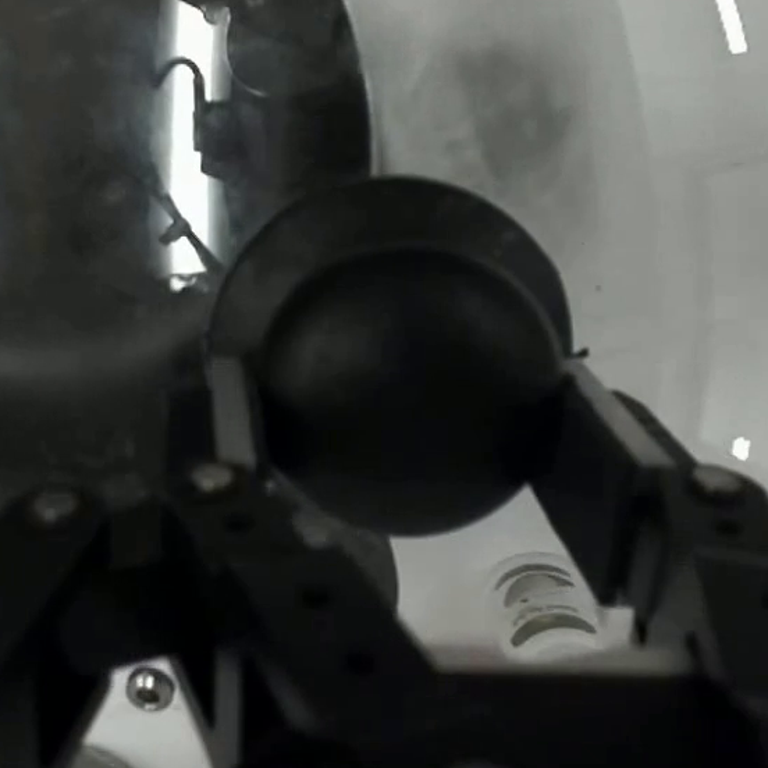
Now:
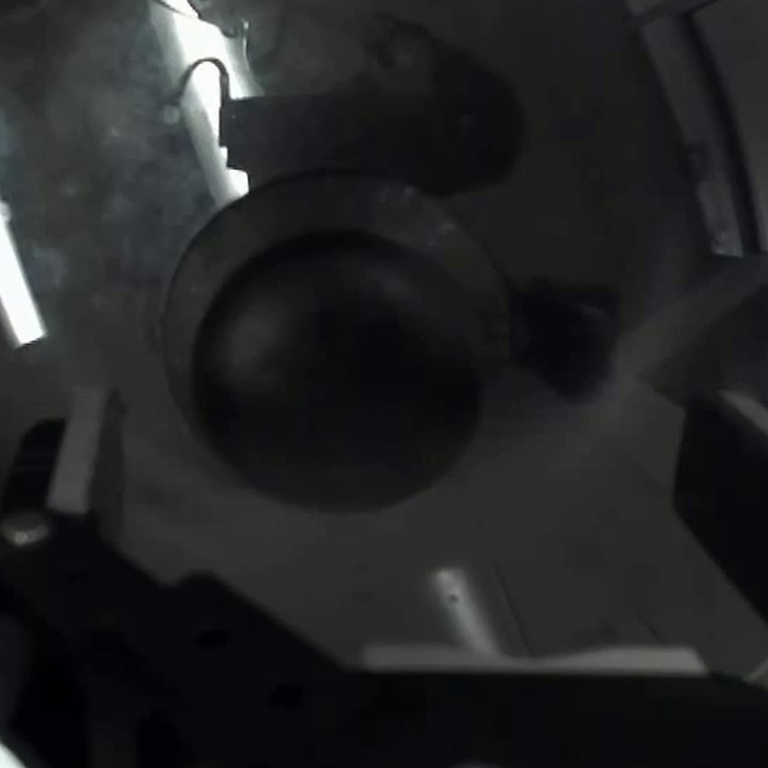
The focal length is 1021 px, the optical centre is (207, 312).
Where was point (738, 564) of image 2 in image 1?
on the gripper
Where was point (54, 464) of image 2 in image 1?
on the gripper
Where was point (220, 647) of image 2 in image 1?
on the gripper
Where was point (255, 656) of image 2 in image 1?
on the gripper
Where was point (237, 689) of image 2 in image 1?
on the gripper
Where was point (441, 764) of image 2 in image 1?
on the gripper
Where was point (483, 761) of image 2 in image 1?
on the gripper
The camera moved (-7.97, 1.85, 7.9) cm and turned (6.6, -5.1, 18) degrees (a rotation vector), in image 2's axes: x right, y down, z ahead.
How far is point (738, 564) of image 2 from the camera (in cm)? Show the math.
In image 1: it moves with the camera, so can't triangulate
Depth by eye: about 14.5 cm
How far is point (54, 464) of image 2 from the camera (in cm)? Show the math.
In image 1: it moves with the camera, so can't triangulate
Depth by eye: about 13.6 cm
